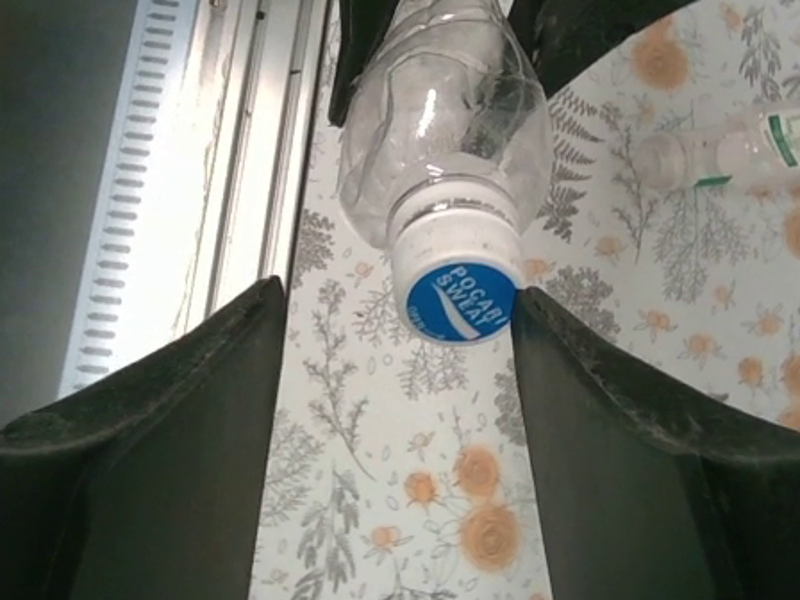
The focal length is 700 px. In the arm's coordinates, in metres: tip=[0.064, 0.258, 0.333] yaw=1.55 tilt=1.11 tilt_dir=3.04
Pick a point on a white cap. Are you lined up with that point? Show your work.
White cap: at (456, 258)
Where the gripper would land if it went straight down: (397, 300)
Offset right in the picture: about 0.011 m
Offset up in the picture: about 0.008 m
Picture right, in the arm's axes = (cos(yaw), sin(yaw)) = (cos(1.55), sin(1.55)) = (0.021, 1.000)
Picture up, in the arm's axes = (-sin(yaw), cos(yaw)) = (-1.000, 0.021)
Move = offset right * picture right + offset up * picture up = 0.011 * (0.021, 1.000) + 0.008 * (-1.000, 0.021) = (-0.008, 0.011) m
Goal = tip + move = (0.064, 0.258) + (-0.008, 0.011) = (0.056, 0.269) m
Length of the move = sqrt((-0.008)^2 + 0.011^2) = 0.014 m
Lined up (within 0.02 m)? 0.014 < 0.02, so yes
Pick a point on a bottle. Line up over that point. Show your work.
Bottle: at (447, 140)
Where the gripper would land if it went straight down: (397, 300)
Offset right in the picture: about 0.014 m
Offset up in the picture: about 0.041 m
Picture right, in the arm's axes = (cos(yaw), sin(yaw)) = (cos(1.55), sin(1.55)) = (0.021, 1.000)
Picture up, in the arm's axes = (-sin(yaw), cos(yaw)) = (-1.000, 0.021)
Move = offset right * picture right + offset up * picture up = 0.014 * (0.021, 1.000) + 0.041 * (-1.000, 0.021) = (-0.041, 0.015) m
Goal = tip + move = (0.064, 0.258) + (-0.041, 0.015) = (0.023, 0.273) m
Length of the move = sqrt((-0.041)^2 + 0.015^2) = 0.044 m
Lined up before moving (within 0.02 m)? 0.044 >= 0.02, so no
